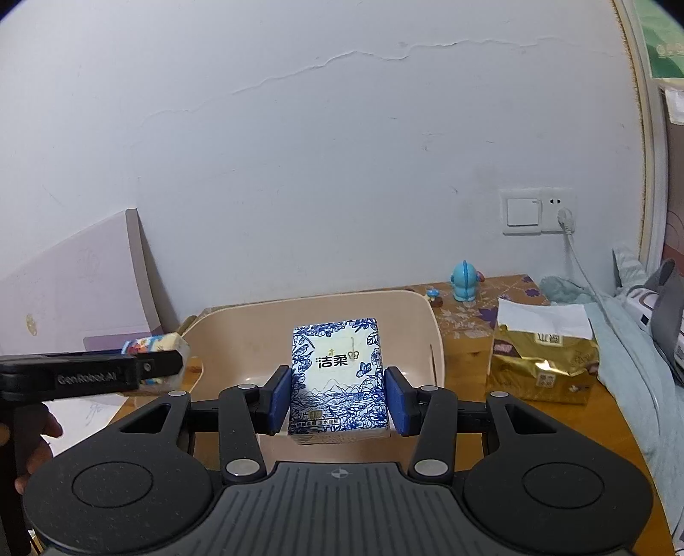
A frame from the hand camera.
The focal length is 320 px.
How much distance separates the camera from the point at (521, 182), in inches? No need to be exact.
20 inches
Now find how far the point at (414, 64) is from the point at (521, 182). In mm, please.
295 millimeters
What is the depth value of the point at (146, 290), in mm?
666 millimeters
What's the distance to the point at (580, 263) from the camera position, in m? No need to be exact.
0.55 meters
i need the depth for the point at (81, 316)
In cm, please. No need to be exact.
71 centimeters
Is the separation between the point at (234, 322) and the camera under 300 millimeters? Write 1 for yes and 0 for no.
0
